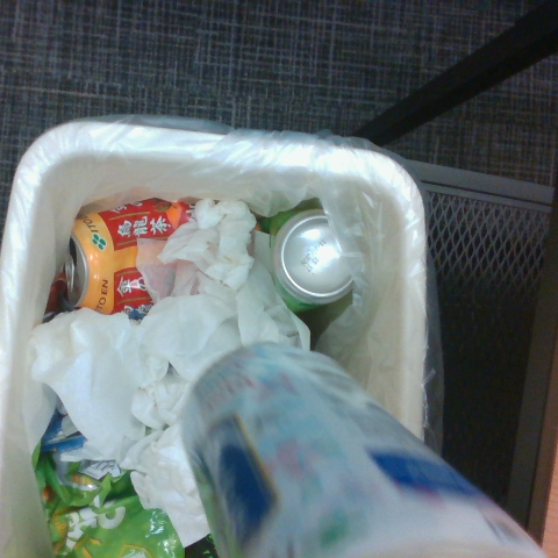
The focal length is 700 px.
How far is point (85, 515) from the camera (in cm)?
44.7
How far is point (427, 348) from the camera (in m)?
0.37
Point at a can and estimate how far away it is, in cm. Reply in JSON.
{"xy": [314, 278], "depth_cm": 43.1}
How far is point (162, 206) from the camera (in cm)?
47.3
